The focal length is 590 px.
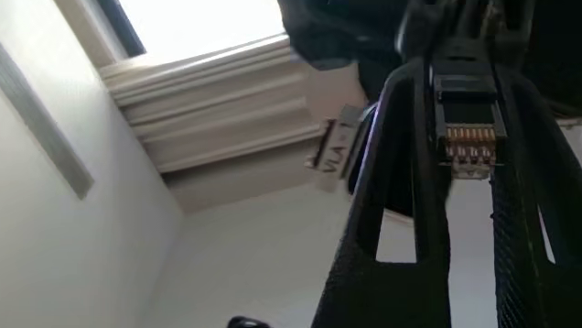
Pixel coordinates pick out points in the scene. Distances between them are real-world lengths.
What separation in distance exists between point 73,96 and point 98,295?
944mm

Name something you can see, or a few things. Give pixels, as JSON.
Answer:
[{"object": "ethernet cable", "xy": [469, 133]}]

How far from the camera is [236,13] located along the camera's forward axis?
3.232m

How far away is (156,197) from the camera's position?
3606mm

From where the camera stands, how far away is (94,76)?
3.289 meters

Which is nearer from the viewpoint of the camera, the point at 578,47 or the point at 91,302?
the point at 578,47

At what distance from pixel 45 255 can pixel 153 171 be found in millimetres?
1009

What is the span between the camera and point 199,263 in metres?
3.505

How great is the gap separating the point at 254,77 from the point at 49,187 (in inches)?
44.45

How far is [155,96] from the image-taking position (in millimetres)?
3468

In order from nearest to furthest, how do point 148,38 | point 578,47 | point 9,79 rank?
point 578,47 < point 9,79 < point 148,38

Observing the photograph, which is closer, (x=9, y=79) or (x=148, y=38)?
(x=9, y=79)

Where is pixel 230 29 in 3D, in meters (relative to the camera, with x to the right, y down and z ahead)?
(-0.325, -0.737, 3.293)

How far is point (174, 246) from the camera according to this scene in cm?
368.2

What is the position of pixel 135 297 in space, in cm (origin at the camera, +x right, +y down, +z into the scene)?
(-75.1, 65.6, 324.0)

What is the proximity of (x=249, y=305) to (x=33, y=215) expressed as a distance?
1.047m

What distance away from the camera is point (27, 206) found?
8.739ft

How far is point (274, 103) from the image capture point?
3402 mm
